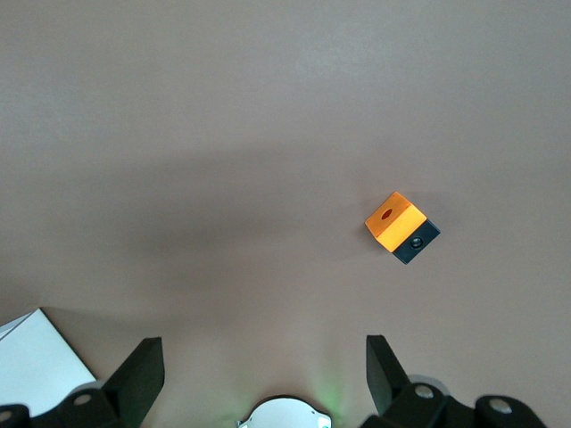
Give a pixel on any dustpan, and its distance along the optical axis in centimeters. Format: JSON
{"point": null, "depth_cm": null}
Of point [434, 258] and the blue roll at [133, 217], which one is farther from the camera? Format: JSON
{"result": null}
What distance separates the block at [401, 226] from the camera (centimeters)? A rough figure will do. Format: JSON
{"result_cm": 49}
